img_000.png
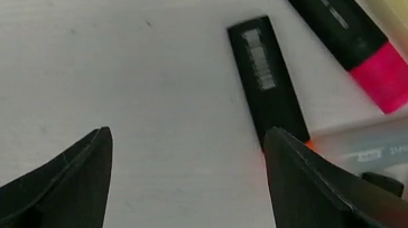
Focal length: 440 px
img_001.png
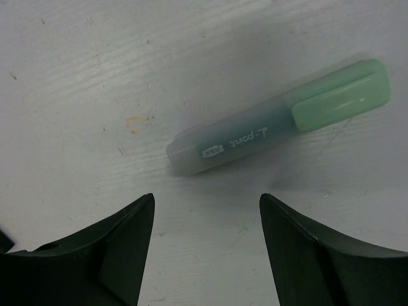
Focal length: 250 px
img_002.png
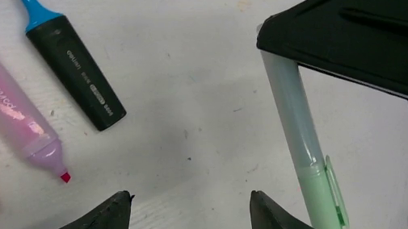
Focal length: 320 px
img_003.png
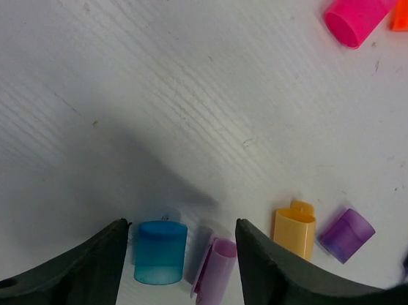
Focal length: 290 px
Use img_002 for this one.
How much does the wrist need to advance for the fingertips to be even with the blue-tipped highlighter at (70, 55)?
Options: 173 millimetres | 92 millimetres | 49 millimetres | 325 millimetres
92 millimetres

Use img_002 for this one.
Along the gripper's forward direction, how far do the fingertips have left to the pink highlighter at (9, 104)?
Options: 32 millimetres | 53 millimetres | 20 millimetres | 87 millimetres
53 millimetres

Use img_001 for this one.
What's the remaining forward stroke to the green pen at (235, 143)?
12 millimetres

